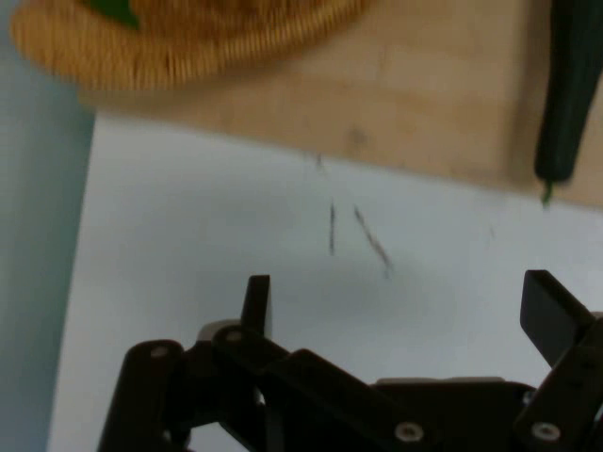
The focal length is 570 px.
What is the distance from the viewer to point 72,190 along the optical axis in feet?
1.269

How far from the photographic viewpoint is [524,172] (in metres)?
0.315

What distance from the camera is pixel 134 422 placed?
105mm

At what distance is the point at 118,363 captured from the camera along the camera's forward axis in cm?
35.7

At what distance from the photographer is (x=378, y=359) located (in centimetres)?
32.4

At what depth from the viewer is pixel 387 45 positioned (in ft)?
1.098

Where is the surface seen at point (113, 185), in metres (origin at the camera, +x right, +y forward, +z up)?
(-0.121, 0.368, 0.025)

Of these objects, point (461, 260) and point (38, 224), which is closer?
point (461, 260)

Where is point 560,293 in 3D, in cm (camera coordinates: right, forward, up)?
(7.2, 16.1, -1.9)

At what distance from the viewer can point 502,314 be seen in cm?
31.3

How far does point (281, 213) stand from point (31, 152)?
18.3 cm

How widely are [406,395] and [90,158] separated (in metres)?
0.313

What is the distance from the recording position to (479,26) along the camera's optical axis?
1.066ft

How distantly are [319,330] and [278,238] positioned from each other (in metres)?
0.060

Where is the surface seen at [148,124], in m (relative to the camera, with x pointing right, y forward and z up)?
(-0.098, 0.366, 0.064)

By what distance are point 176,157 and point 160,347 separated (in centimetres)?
24.2

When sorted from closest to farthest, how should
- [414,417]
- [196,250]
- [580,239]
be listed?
1. [414,417]
2. [580,239]
3. [196,250]

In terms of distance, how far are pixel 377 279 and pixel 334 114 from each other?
0.331 ft

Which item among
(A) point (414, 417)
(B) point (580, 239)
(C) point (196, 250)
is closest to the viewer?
(A) point (414, 417)

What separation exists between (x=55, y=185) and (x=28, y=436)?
0.165m

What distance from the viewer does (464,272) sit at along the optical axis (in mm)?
319

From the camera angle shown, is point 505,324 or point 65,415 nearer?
point 505,324
